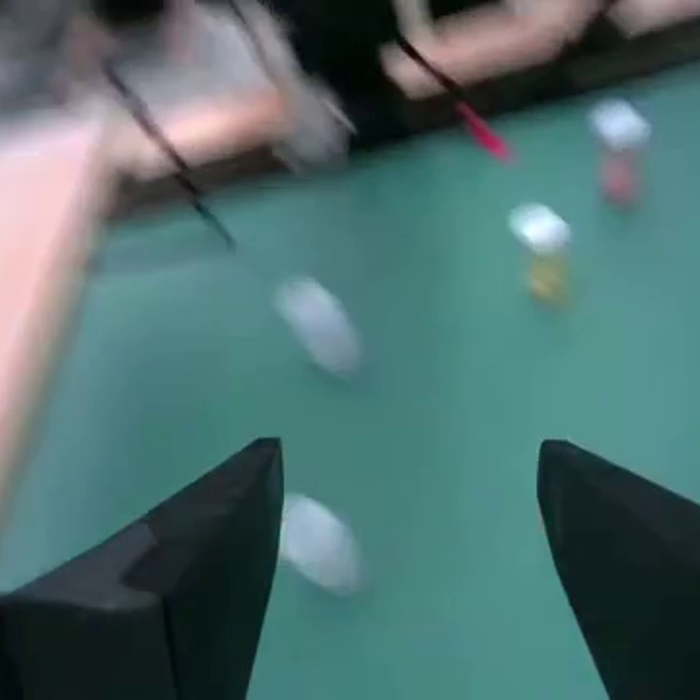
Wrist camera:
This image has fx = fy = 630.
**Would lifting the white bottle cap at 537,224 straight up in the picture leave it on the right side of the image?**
yes

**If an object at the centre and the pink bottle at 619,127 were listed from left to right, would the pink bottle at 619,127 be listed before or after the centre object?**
after

